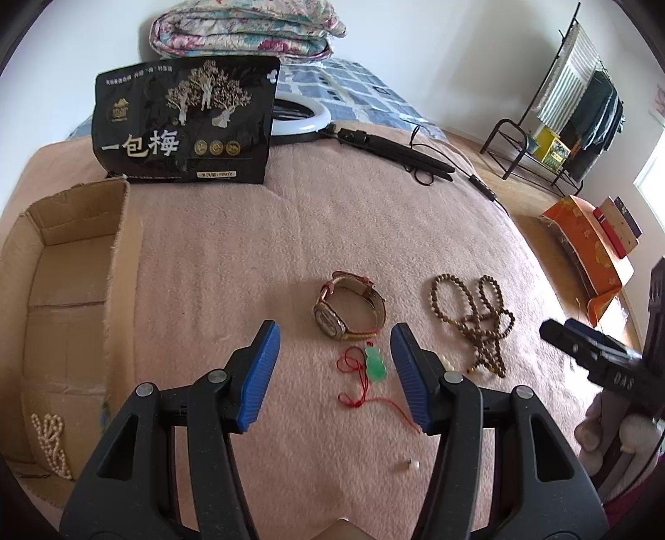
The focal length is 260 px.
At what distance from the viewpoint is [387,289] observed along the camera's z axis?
0.239 meters

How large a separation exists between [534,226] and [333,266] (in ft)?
5.087

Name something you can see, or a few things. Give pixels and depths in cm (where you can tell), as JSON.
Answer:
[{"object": "black snack bag", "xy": [182, 124], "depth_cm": 21.3}, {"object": "pearl necklace", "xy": [50, 445]}, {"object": "green jade pendant", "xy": [375, 361], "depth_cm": 19.0}, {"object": "ring light", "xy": [299, 121]}, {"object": "watch", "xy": [349, 305], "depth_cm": 21.8}, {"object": "brown bead necklace", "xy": [477, 320]}]

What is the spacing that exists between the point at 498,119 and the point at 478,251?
208.0cm

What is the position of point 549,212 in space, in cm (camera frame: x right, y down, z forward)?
(136.8, -31.3, 117.4)

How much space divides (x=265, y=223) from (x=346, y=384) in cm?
17.0

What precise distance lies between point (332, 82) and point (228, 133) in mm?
655

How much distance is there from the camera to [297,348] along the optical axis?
18.6cm

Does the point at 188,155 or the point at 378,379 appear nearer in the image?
the point at 378,379

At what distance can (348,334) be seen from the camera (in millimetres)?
189

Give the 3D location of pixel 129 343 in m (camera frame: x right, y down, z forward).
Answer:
(-0.147, 0.059, 0.135)

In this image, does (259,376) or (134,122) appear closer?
(259,376)

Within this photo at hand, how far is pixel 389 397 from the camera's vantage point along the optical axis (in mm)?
178

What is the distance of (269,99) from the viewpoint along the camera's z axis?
219mm

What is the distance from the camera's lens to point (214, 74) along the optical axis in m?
0.186

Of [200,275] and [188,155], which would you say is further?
[188,155]

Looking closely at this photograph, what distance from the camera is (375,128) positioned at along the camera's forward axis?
456mm

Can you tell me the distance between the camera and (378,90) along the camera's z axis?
77.4cm
